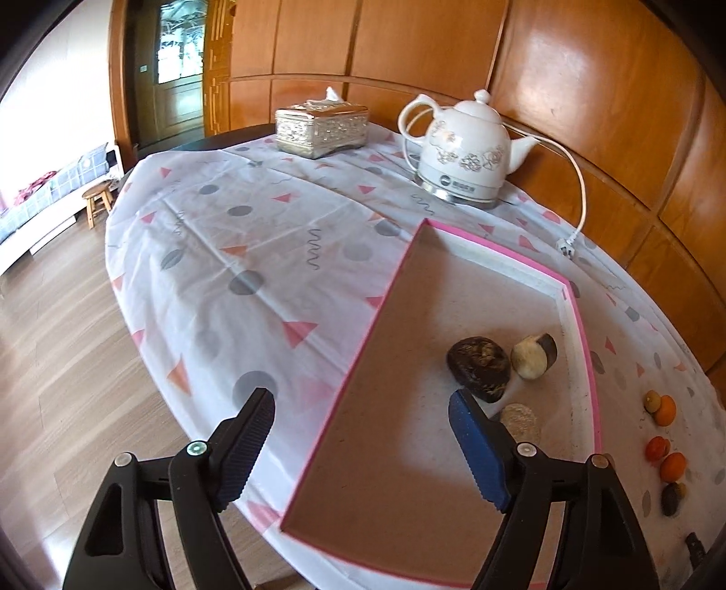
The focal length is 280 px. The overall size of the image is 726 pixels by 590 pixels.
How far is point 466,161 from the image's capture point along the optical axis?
339 millimetres

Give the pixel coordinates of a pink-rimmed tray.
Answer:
(363,358)

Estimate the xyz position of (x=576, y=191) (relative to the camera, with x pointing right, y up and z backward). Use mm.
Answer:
(390, 224, -354)

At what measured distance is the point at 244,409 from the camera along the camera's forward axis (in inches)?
3.61

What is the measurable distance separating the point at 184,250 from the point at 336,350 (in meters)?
0.194

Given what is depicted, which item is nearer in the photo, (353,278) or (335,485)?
(335,485)

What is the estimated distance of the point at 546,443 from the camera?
155 millimetres

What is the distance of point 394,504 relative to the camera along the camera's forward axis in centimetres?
12.6

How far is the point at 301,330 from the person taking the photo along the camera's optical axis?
19.6 cm

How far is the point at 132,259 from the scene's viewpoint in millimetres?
236

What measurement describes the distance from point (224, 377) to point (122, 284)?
0.635 feet

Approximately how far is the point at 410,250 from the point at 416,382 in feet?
0.407

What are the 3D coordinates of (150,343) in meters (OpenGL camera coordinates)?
(-0.184, -0.025, -0.193)

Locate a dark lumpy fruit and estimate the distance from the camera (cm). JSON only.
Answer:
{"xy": [478, 366], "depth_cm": 16.5}

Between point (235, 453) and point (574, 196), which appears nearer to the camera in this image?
point (235, 453)

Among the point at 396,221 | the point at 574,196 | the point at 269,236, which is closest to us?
the point at 269,236

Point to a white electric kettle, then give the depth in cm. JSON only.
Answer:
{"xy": [468, 154], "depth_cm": 33.1}

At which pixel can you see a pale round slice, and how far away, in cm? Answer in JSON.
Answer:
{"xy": [520, 422], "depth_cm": 13.8}

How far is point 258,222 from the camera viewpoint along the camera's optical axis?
287mm

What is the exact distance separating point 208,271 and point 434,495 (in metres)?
0.248

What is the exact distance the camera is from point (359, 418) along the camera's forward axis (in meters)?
0.158

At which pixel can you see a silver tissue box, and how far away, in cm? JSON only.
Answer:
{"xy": [321, 126], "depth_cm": 41.2}
